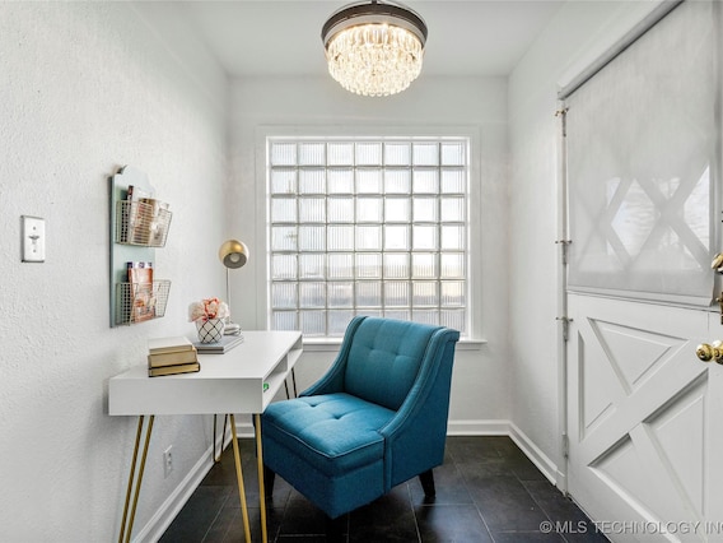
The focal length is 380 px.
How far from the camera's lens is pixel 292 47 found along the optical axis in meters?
2.48

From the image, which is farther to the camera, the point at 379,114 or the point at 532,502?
the point at 379,114

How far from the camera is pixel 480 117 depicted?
2835 millimetres

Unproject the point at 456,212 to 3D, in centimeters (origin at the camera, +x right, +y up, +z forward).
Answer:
(73, 45, 293)

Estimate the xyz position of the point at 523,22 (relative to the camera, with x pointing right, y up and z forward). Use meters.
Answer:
(0.95, 1.45, 2.24)

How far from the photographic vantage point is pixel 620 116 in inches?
63.9

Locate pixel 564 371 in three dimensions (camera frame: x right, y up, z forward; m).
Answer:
(1.10, -0.54, 2.07)

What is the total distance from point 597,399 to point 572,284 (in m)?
0.57

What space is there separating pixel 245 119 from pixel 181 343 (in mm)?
1941

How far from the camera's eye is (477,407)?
2.83 meters

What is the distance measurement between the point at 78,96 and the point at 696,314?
2240 mm

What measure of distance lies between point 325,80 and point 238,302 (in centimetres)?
175

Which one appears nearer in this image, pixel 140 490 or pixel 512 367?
pixel 140 490

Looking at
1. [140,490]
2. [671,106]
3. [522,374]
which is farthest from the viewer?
[522,374]

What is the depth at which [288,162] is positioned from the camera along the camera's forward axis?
2922mm

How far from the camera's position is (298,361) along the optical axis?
284cm

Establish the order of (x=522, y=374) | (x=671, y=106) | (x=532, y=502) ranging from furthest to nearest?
1. (x=522, y=374)
2. (x=532, y=502)
3. (x=671, y=106)

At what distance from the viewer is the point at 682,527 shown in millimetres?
1334

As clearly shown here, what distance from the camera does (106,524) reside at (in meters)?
1.45

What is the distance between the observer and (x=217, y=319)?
1.83 metres

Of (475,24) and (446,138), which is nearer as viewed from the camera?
(475,24)

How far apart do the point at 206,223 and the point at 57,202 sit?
3.99ft

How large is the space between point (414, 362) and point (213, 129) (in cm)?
199
